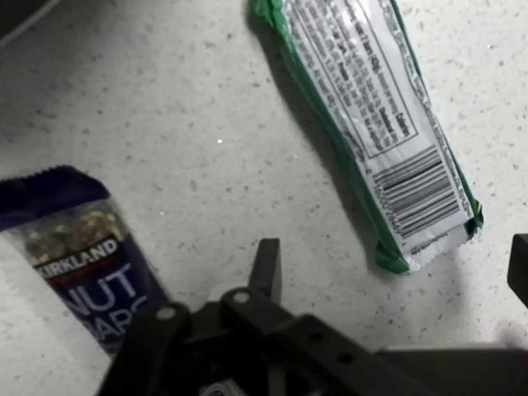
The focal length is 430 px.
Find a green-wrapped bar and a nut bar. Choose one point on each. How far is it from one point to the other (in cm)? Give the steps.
Green-wrapped bar: at (372, 140), depth ≈ 14.7 cm
Nut bar: at (83, 257), depth ≈ 15.0 cm
Offset across the image ≈ 10.9 cm
Depth offset = 15.0 - 14.7 = 0.3 cm
Distance = √(offset across the image² + depth offset²) = √(10.9² + 0.3²) = 10.9 cm
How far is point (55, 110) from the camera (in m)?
0.149
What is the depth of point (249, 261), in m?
0.186
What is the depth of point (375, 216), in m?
0.164
